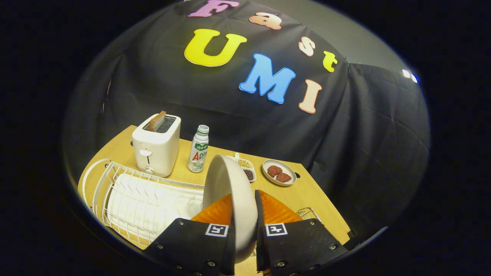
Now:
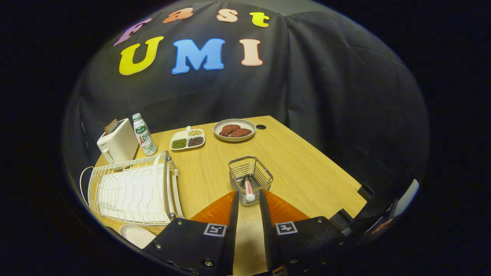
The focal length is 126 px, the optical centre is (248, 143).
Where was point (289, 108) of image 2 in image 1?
[315, 159]
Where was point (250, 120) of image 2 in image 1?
[289, 165]
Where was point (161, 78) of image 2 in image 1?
[225, 86]
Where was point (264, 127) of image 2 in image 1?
[299, 176]
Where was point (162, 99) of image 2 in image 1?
[216, 109]
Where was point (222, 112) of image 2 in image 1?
[261, 146]
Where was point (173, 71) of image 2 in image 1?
[240, 86]
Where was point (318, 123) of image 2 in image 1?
[334, 179]
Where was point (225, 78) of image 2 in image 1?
[279, 114]
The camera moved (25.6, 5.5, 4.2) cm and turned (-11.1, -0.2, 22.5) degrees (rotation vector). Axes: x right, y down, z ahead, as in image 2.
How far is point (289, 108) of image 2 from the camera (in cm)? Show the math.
In image 1: (315, 159)
Lens distortion: too large to triangulate
Depth ≈ 100.6 cm
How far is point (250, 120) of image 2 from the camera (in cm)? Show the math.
In image 1: (289, 165)
Lens distortion: too large to triangulate
Depth ≈ 74.0 cm
